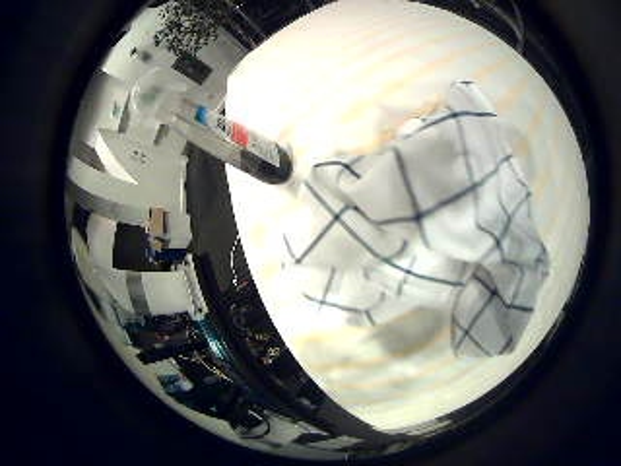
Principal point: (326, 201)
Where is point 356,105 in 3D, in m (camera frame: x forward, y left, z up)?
(0.215, -0.042, 0.139)

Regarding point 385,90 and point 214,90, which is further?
point 214,90

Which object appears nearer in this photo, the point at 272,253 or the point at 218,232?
the point at 272,253

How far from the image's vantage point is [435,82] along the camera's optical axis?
0.170 meters

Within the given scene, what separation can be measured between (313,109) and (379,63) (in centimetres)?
17.0

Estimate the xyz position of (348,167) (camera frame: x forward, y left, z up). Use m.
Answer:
(0.119, -0.015, 0.020)

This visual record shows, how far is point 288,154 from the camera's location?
0.775 feet

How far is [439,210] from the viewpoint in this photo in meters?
0.086

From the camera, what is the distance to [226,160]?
148mm

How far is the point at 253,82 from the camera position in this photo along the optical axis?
42.0 cm

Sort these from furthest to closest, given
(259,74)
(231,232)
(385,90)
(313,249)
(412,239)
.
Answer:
(231,232)
(259,74)
(385,90)
(313,249)
(412,239)

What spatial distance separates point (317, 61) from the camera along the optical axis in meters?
0.298

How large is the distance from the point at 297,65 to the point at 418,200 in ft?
1.530

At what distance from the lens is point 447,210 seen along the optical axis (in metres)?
0.085

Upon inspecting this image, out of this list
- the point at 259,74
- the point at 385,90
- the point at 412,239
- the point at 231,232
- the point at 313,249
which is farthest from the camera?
the point at 231,232

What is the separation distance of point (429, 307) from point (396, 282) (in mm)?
53

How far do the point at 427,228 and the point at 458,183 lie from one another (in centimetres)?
4.3

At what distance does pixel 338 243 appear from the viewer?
0.384ft

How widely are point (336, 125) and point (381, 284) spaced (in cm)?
22.2

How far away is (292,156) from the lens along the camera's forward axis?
9.38 inches

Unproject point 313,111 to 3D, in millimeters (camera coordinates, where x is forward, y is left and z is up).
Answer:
(247, 31, 147)

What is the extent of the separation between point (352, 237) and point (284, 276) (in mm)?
146

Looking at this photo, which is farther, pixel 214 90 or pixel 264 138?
pixel 214 90
